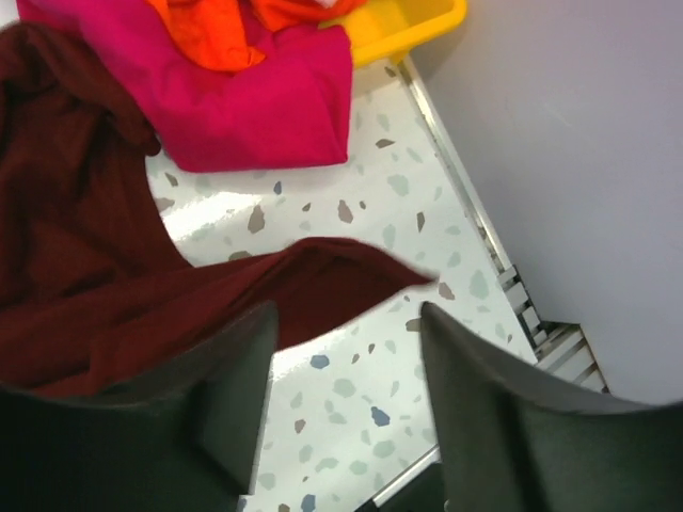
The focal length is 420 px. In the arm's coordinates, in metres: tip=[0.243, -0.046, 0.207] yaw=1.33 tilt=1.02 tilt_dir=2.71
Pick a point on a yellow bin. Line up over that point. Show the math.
Yellow bin: pixel (380, 18)
Going straight down, the gripper lands at: (275, 311)
Offset right in the picture ≈ 0.086 m
Offset up in the picture ≈ 0.261 m
Picture right, in the arm's axes = (cos(yaw), sin(yaw)) = (cos(1.33), sin(1.33)) = (0.238, 0.971)
Picture up, in the arm's axes = (-sin(yaw), cos(yaw)) = (-0.971, 0.238)
Move = offset right · picture right + offset up · picture up = 0.086 · (0.238, 0.971) + 0.261 · (-0.971, 0.238) = (-0.233, 0.146) m
Target = tip + move = (0.243, -0.046) + (-0.233, 0.146) = (0.010, 0.100) m
Length of the move = √((-0.233)² + 0.146²) = 0.275 m
Lined up before moving (within 0.02 m)? 0.275 ≥ 0.02, so no
